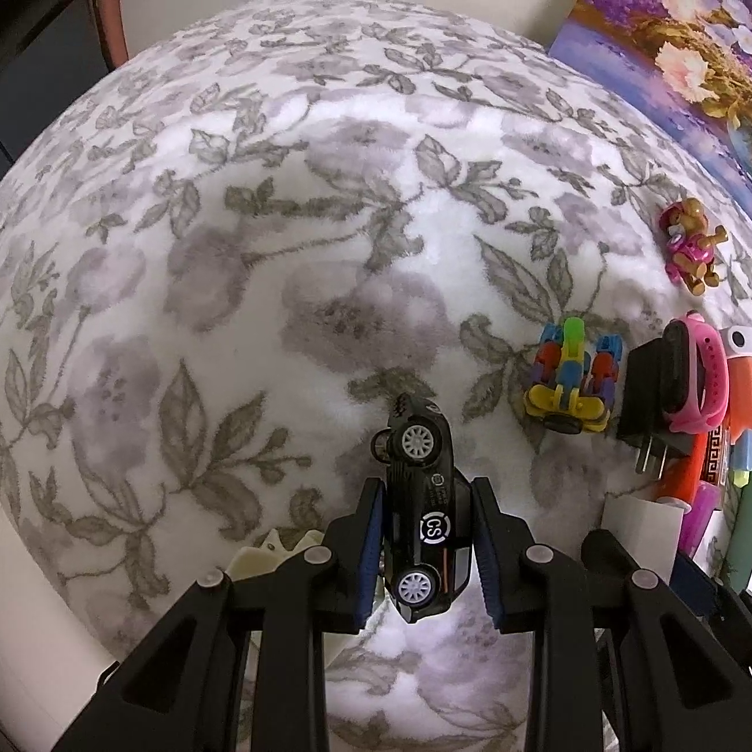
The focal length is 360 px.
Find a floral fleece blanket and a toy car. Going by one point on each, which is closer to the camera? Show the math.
Floral fleece blanket: pixel (251, 243), depth: about 14.9 cm
Toy car: pixel (422, 509), depth: about 10.2 cm
Compare the depths: 10.2 < 14.9
Closer to the camera: toy car
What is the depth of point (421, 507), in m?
0.102
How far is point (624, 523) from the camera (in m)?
0.142
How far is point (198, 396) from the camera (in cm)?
13.2
